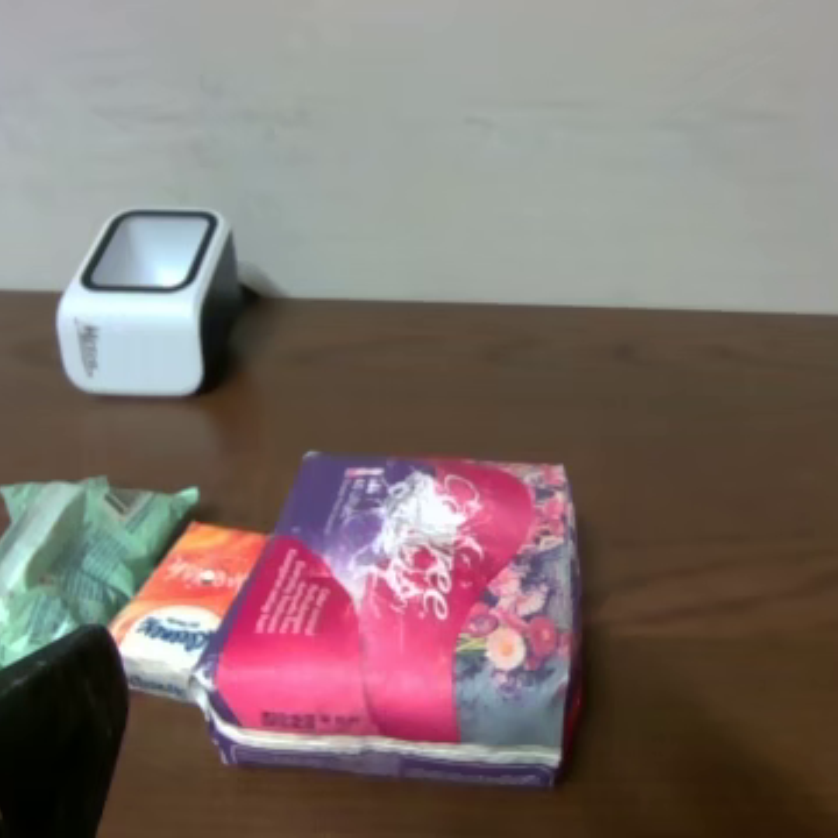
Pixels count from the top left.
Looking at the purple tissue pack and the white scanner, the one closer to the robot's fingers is the purple tissue pack.
